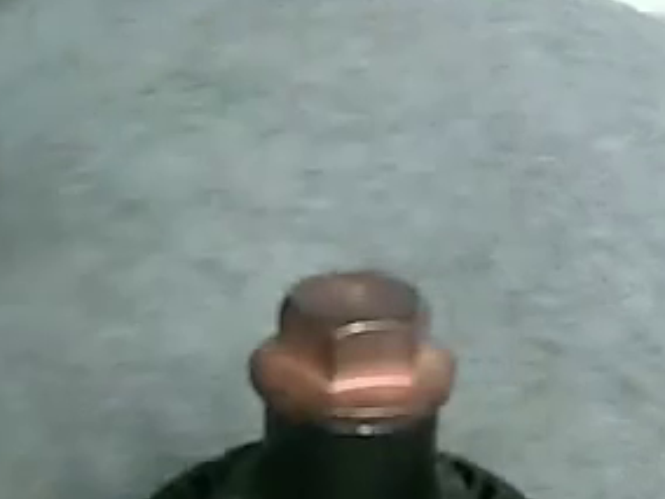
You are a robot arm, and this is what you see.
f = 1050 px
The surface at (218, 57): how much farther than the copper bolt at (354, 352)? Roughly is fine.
approximately 11 inches

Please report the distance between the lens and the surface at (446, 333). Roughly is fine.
approximately 12 inches

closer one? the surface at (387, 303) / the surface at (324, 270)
the surface at (387, 303)

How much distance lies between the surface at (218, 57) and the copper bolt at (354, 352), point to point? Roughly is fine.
approximately 12 inches

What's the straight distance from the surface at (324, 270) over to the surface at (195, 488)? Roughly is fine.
approximately 8 inches

